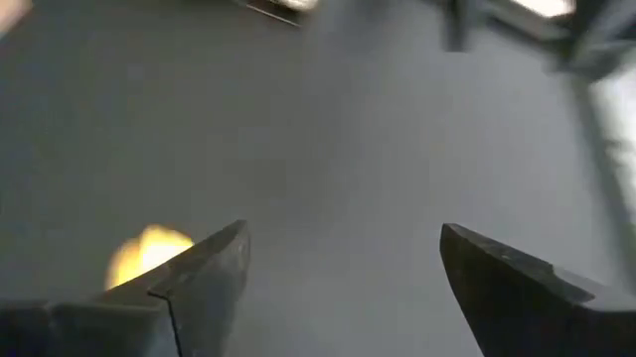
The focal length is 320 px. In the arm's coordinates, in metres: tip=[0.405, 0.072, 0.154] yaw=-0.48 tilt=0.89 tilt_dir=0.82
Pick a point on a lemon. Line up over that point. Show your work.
Lemon: pixel (149, 255)
Where the gripper would land: (267, 297)
Offset right in the picture ≈ -0.086 m
Offset up in the picture ≈ 0.023 m
Picture right, in the arm's axes = (cos(yaw), sin(yaw)) = (cos(-0.48), sin(-0.48)) = (0.887, -0.462)
Picture up, in the arm's axes = (-sin(yaw), cos(yaw)) = (0.462, 0.887)
Move = offset right × picture right + offset up × picture up = -0.086 × (0.887, -0.462) + 0.023 × (0.462, 0.887) = (-0.066, 0.060) m
Goal = tip + move = (0.405, 0.072) + (-0.066, 0.060) = (0.339, 0.132) m
Distance to move = √((-0.066)² + 0.060²) = 0.089 m
Lined up before the move (within 0.02 m)? 0.089 ≥ 0.02, so no
